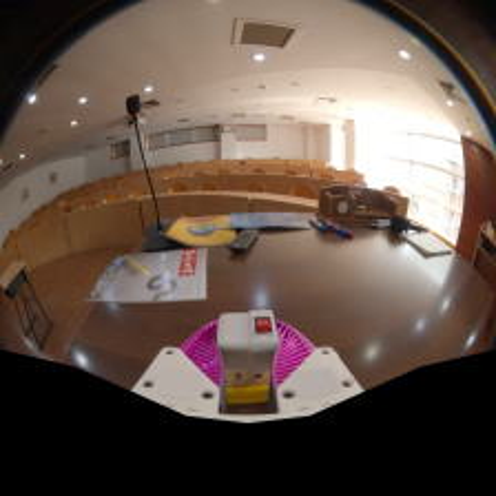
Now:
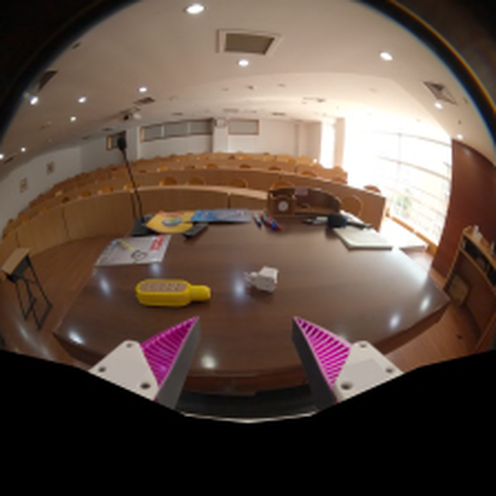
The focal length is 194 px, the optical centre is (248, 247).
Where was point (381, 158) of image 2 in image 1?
[393, 158]
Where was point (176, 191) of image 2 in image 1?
[189, 197]
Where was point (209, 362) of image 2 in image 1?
out of view
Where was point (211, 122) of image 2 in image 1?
[217, 129]
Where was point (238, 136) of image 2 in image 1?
[246, 141]
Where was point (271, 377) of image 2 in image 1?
out of view
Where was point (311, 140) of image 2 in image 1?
[320, 143]
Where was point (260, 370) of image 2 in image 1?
out of view
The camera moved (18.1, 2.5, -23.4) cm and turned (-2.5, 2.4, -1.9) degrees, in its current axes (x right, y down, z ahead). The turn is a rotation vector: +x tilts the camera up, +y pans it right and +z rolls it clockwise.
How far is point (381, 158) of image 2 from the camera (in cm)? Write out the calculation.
In image 1: (393, 158)
Lens distortion: too large to triangulate
Depth by eye ≈ 395.8 cm
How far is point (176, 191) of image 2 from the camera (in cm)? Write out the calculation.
In image 1: (189, 197)
Lens distortion: too large to triangulate
Depth by eye ≈ 243.6 cm
